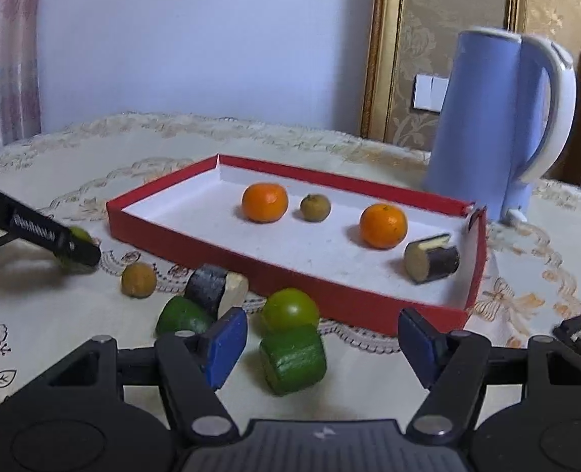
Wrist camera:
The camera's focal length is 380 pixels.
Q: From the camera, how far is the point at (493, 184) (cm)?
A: 40.3
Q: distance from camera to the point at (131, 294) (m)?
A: 0.261
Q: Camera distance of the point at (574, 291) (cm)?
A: 28.1
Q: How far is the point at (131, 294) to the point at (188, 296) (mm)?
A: 57
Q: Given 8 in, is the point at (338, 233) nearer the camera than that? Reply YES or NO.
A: NO
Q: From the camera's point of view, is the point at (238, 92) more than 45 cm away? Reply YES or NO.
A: YES
